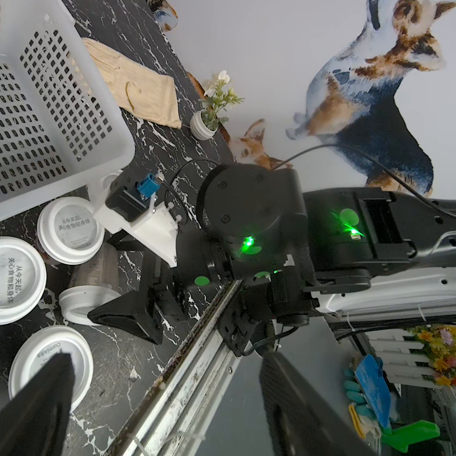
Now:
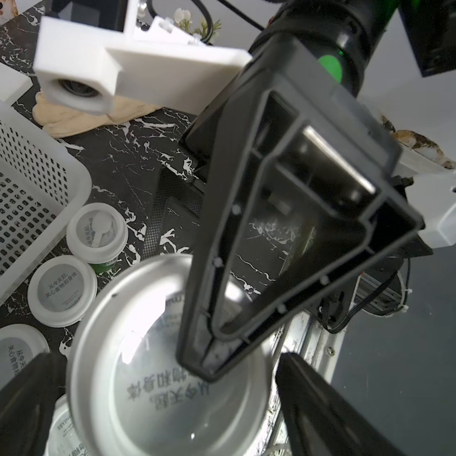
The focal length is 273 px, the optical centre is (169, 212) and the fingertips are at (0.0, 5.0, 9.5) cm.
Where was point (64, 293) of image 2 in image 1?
[73, 233]
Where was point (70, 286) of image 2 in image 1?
[80, 229]
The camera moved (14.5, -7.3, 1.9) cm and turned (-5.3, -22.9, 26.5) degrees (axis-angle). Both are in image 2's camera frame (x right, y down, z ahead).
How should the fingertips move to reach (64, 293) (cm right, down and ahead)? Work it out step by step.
Match in image 1: (73, 233)
Lens distortion: small
Corrected for the turn = (73, 233) rotated by (5.3, 22.9, -26.5) degrees = (195, 222)
Disparity in x = 195 - 64 = 131 px
Pixels from centre = 195 - 169 = 26 px
Depth = (focal length * move right - pixels from centre * move ahead) / disparity = (273 * 14.5 - 26 * 1.9) / 131 = (3958.5 - 49.4) / 131 = 3909.1 / 131 = 29.8 cm
Right of the camera: about -11.5 cm
Down from the camera: about 8.3 cm
From the fingertips = (right, down, depth) - fingertips = (-11.5, 8.3, 29.8) - (0.0, 5.0, 9.5) = (-11.5, 3.3, 20.3) cm
Between the fingers? no
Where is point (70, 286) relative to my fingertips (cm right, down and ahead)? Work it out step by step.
Match in image 1: (80, 229)
Lens distortion: small
Corrected for the turn = (80, 229) rotated by (5.3, 22.9, -26.5) degrees = (199, 216)
Disparity in x = 199 - 70 = 129 px
Pixels from centre = 199 - 169 = 30 px
Depth = (focal length * move right - pixels from centre * move ahead) / disparity = (273 * 14.5 - 30 * 1.9) / 129 = (3958.5 - 57) / 129 = 3901.5 / 129 = 30.2 cm
Right of the camera: about -11.0 cm
Down from the camera: about 7.7 cm
From the fingertips = (right, down, depth) - fingertips = (-11.0, 7.7, 30.2) - (0.0, 5.0, 9.5) = (-11.0, 2.7, 20.7) cm
Between the fingers? no
